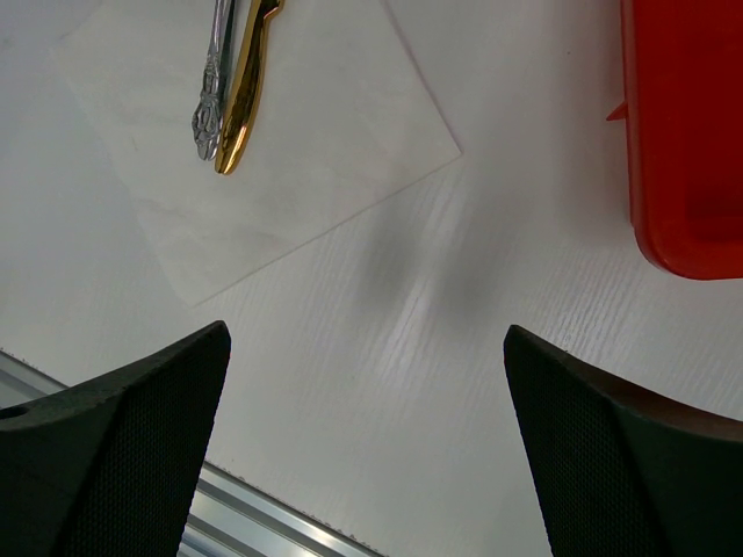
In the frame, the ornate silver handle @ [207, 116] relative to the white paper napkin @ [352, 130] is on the left.
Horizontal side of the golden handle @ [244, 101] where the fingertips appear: right
